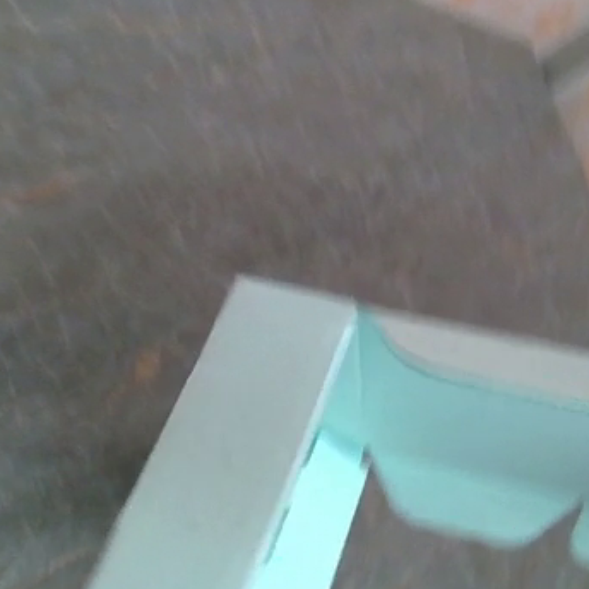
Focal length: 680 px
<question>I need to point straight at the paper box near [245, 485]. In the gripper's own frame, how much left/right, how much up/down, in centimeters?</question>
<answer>1.3 centimeters to the left / 4.8 centimeters down</answer>
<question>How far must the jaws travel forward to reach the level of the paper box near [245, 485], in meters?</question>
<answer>0.067 meters</answer>
